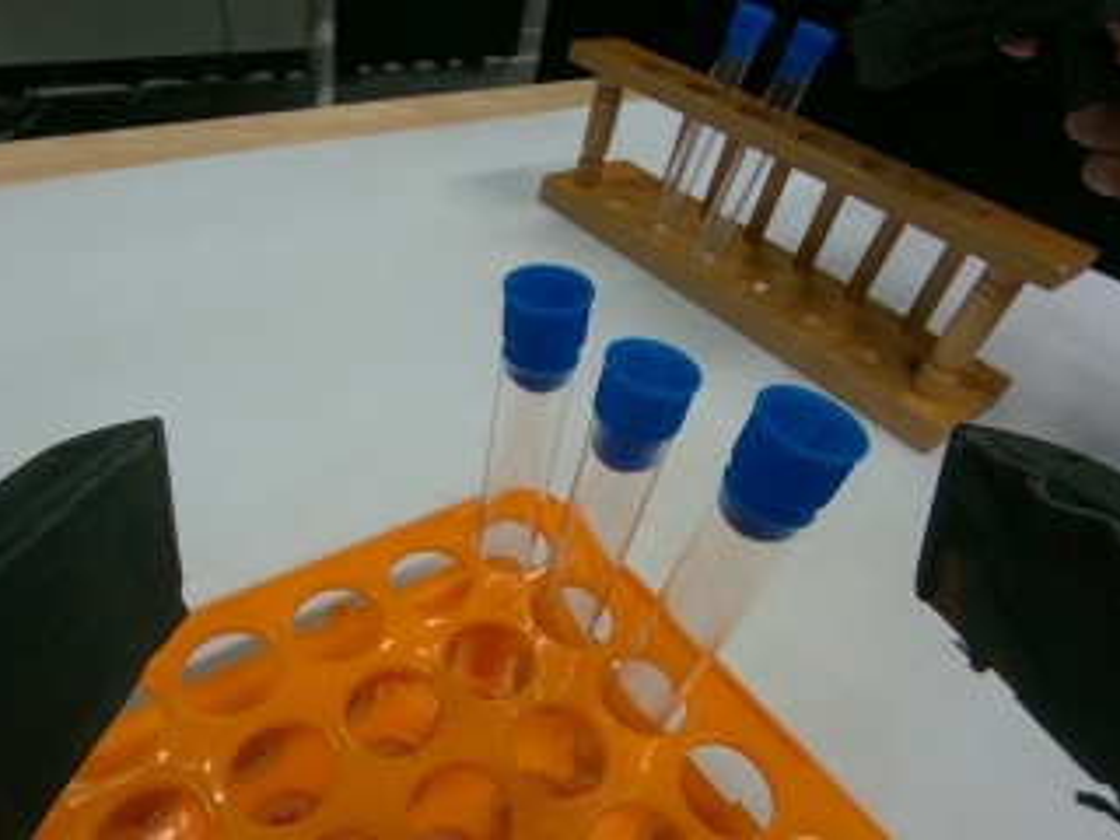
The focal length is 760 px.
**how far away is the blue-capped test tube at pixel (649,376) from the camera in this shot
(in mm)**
124 millimetres

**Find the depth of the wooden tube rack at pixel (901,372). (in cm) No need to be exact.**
32 centimetres

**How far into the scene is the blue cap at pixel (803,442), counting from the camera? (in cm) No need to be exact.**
10 centimetres

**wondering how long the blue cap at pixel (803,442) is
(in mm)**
21 millimetres

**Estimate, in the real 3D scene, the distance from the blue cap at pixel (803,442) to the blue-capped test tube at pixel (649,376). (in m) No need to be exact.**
0.03 metres

